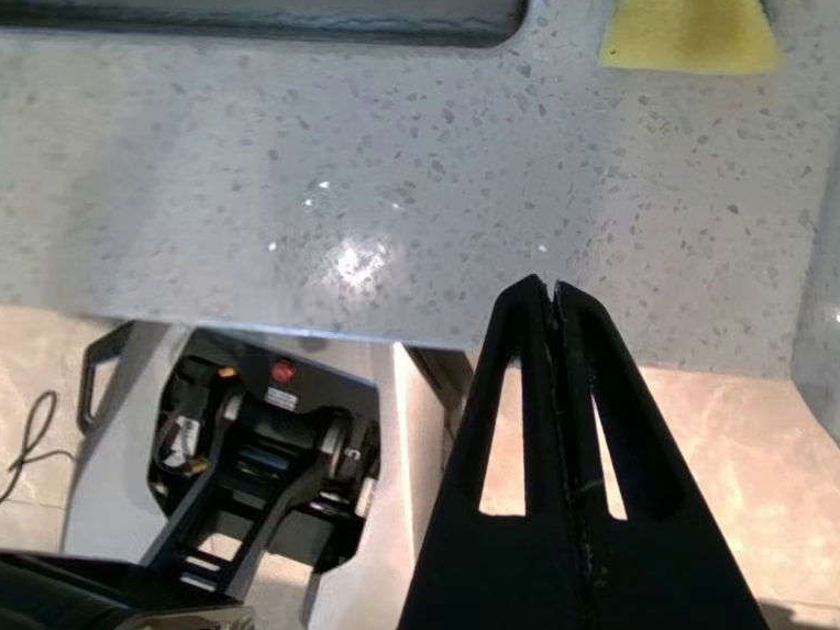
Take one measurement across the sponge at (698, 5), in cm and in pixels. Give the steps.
True size ~ 4.2 cm
Endpoints: (615, 5), (762, 5)
Size in the image = 762 - 615 = 147 px
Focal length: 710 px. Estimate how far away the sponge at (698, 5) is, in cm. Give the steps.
Depth = focal length * true size / size in the image = 710 * 4.2 / 147 = 20.3 cm
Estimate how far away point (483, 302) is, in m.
0.255
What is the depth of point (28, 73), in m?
0.251
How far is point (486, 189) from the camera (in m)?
0.241
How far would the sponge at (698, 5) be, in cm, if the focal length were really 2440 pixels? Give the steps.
Depth = focal length * true size / size in the image = 2440 * 4.2 / 147 = 69.7 cm
